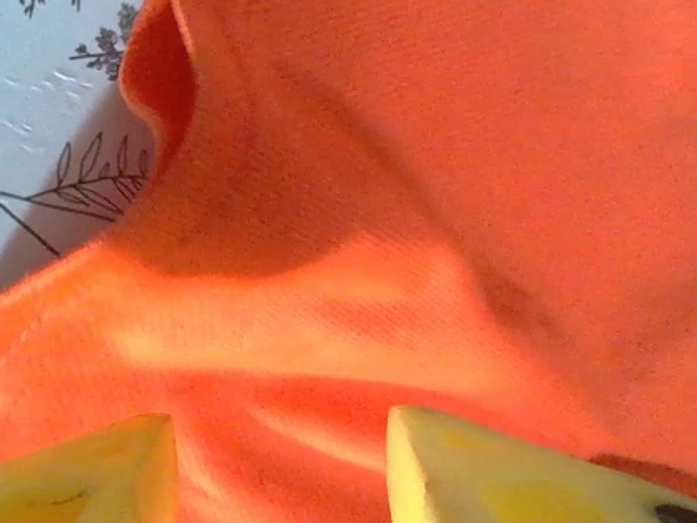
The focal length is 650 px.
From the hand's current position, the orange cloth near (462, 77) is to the right.
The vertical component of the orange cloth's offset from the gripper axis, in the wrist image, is 32 millimeters up.
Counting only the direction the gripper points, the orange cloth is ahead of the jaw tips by 81 millimeters.
